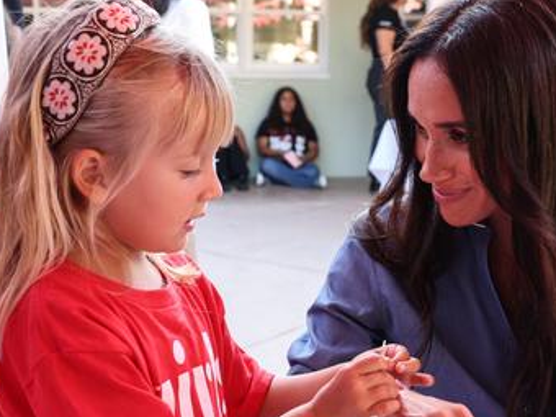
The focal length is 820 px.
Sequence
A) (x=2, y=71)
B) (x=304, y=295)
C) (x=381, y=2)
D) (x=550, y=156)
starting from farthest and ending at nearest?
(x=381, y=2) > (x=304, y=295) > (x=2, y=71) > (x=550, y=156)

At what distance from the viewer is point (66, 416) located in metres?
0.90

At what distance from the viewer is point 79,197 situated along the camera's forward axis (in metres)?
1.07

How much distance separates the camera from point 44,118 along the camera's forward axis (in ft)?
3.36

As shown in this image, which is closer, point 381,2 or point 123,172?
point 123,172

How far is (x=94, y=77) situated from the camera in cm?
101

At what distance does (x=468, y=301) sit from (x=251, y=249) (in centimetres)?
466

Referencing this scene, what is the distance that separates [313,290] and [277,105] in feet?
13.4

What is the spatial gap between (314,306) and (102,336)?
1.82 ft

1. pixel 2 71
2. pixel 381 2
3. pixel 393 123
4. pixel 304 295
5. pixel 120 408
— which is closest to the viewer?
pixel 120 408

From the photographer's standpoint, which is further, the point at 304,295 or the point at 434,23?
the point at 304,295

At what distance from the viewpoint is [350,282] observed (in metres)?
1.41

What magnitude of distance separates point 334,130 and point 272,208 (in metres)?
1.87

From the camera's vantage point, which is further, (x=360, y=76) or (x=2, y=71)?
(x=360, y=76)

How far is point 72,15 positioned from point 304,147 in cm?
765

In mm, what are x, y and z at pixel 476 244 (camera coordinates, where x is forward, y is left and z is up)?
(1346, -329, -59)

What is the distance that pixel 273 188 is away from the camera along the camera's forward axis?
856 centimetres

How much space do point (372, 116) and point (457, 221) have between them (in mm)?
7910

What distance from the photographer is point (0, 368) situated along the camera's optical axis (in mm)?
1000

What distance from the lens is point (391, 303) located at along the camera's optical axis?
137 cm

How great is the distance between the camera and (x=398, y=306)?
53.5 inches

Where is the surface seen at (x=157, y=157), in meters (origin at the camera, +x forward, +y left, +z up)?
(1.03, 0.15, 0.06)

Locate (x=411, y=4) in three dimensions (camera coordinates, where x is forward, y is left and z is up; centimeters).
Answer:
(902, -146, 224)
